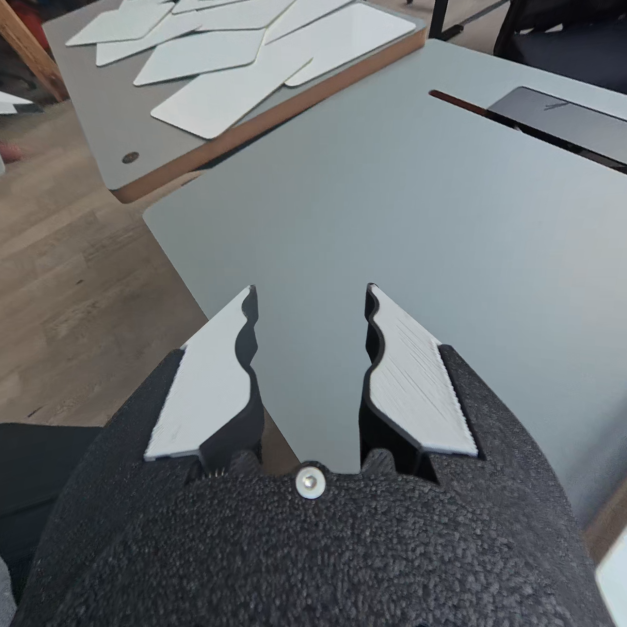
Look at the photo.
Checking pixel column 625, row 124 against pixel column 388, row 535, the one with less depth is pixel column 388, row 535.
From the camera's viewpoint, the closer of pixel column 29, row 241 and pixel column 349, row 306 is pixel column 349, row 306.
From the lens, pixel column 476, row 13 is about 212.0 centimetres away.
